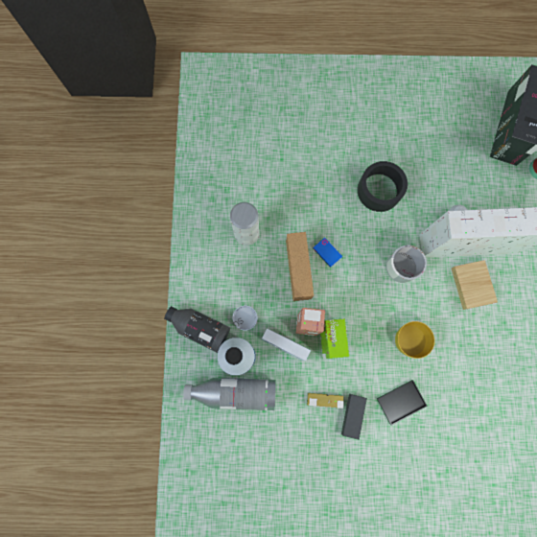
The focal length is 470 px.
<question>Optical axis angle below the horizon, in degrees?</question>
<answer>approx. 79 degrees</answer>
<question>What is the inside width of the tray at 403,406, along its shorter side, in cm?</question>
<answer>approx. 5 centimetres</answer>
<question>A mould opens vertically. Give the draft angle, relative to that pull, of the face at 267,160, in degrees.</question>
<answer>approx. 90 degrees</answer>
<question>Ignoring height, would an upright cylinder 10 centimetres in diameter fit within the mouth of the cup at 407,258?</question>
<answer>nope</answer>
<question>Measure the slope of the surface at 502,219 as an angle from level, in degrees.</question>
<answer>approx. 0 degrees</answer>
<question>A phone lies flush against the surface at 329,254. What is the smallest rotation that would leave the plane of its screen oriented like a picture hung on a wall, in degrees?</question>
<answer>approx. 89 degrees</answer>
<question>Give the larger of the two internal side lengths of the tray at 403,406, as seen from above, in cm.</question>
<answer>approx. 8 centimetres</answer>
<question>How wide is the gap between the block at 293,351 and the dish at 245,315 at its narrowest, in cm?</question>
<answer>approx. 3 centimetres</answer>
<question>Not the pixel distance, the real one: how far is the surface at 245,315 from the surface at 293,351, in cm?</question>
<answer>approx. 14 centimetres</answer>
